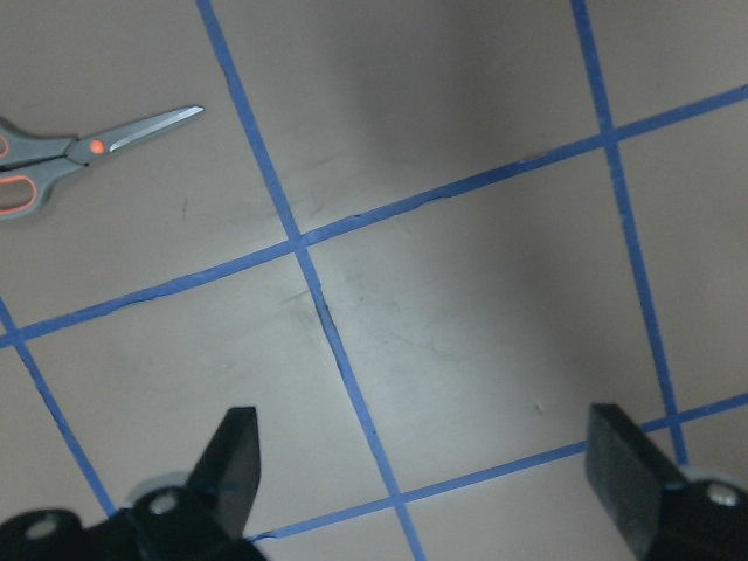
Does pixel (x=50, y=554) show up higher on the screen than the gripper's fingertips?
No.

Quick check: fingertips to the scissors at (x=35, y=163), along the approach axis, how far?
The forward offset of the scissors at (x=35, y=163) from the gripper's fingertips along the gripper's pointing direction is 0.243 m.

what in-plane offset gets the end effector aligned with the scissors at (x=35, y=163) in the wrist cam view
Lining up the fingers on the scissors at (x=35, y=163) means moving them 0.265 m to the left and 0.072 m up.

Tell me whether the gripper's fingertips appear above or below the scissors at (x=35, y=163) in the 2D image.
In the 2D image, the gripper's fingertips are below the scissors at (x=35, y=163).

